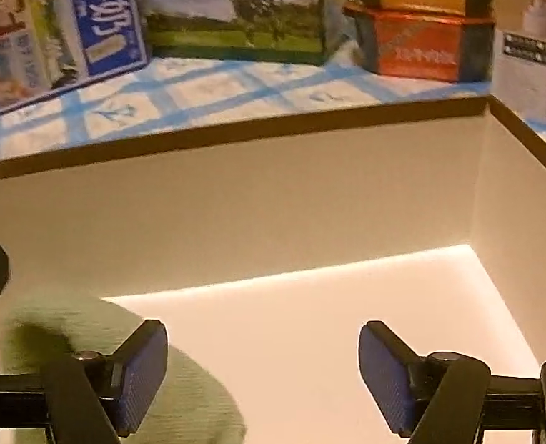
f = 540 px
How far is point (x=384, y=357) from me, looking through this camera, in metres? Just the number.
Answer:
0.119
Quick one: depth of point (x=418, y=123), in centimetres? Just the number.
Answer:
30.6
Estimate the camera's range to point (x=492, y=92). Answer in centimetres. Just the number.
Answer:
53.6
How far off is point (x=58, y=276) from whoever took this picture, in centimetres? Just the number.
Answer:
33.6
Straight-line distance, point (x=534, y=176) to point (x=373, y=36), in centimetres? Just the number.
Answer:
40.4
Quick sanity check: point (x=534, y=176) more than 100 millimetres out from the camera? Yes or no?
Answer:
yes
